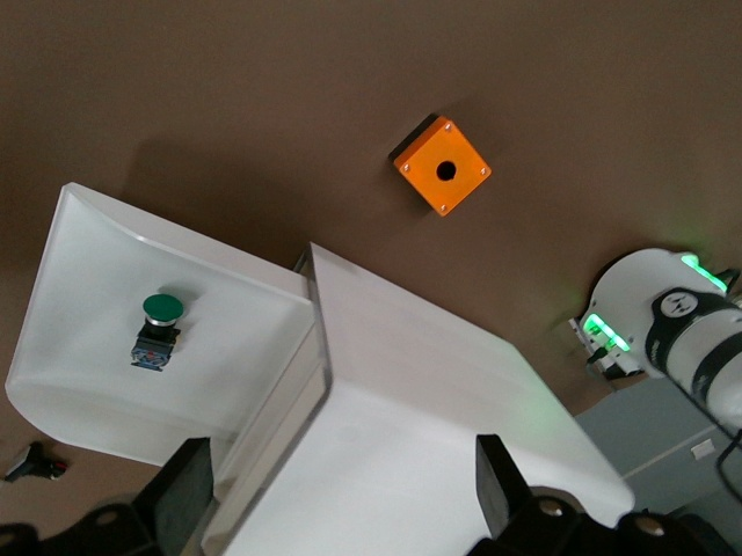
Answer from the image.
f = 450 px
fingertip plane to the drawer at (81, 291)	30.8 cm
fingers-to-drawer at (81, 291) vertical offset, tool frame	1.3 cm up
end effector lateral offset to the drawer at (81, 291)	29.2 cm to the left
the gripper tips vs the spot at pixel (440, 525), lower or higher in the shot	higher
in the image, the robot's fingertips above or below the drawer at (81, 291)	below
